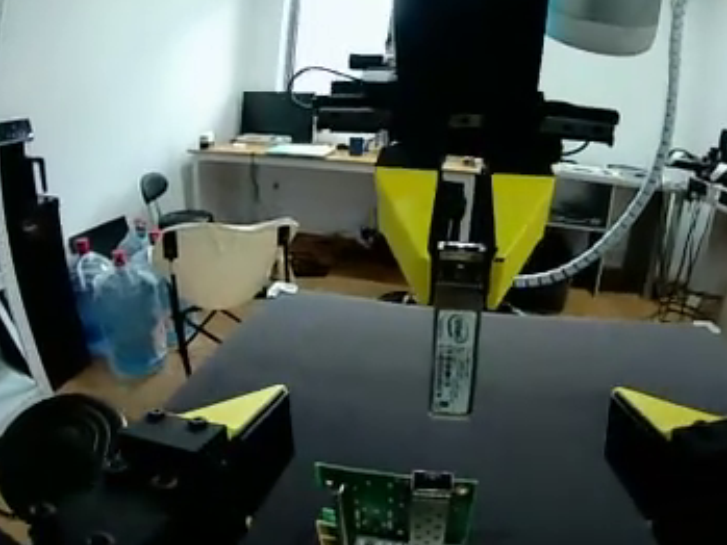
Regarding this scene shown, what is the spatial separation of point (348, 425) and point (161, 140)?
8.272 ft

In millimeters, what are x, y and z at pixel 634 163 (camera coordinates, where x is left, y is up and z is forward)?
(-1766, 710, 2421)

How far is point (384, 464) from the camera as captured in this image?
351mm

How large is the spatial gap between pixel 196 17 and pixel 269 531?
9.648ft

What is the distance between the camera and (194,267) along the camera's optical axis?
134.6cm

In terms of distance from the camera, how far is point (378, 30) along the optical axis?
9.123ft

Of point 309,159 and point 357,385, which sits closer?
point 357,385

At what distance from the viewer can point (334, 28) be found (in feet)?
9.415

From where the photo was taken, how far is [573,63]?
2363 mm

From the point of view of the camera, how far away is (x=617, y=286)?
2579mm

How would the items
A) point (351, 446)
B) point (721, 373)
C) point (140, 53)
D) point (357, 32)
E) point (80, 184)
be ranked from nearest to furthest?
point (351, 446), point (721, 373), point (80, 184), point (140, 53), point (357, 32)

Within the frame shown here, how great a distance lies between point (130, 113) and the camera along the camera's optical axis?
209.6cm

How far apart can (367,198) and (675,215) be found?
2011 millimetres

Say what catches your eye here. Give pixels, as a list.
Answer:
- module (455, 350)

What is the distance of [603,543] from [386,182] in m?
0.303

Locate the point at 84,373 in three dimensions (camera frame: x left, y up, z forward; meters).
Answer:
(1.226, -0.451, 1.585)

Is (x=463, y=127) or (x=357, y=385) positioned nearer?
(x=463, y=127)

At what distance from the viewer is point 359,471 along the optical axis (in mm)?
163
